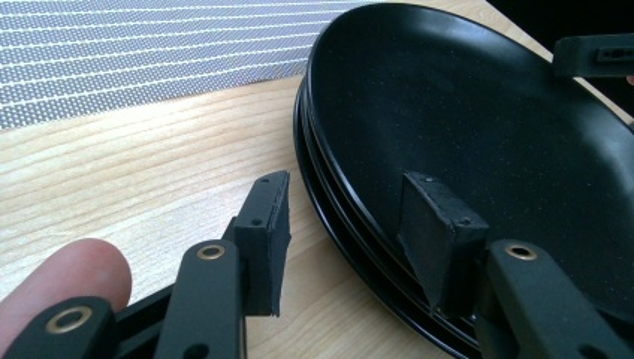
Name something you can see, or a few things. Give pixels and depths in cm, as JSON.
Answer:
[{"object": "placemat", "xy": [150, 51], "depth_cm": 18.1}, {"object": "plates", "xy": [479, 127], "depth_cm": 20.3}, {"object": "bare table", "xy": [127, 186], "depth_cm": 13.6}]

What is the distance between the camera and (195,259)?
64 millimetres

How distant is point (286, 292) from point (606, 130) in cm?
22.2

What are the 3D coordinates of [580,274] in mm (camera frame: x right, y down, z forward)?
(121, 44, 148)

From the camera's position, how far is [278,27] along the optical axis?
233mm

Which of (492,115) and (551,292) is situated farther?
(492,115)

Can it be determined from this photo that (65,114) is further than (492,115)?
No

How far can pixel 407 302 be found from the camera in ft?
0.32

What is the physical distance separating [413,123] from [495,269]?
13.9cm

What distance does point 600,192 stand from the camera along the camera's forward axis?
0.613 feet

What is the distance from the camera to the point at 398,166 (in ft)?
0.55

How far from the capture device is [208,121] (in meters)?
0.17

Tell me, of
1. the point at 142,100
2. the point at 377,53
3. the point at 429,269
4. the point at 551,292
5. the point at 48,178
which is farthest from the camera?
the point at 377,53

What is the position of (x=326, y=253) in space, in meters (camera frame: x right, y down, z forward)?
(0.004, 0.033, 0.147)

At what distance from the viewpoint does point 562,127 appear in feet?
0.69

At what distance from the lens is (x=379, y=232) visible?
0.09 m

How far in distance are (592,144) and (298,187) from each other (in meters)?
0.19

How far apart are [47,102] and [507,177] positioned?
0.777 ft
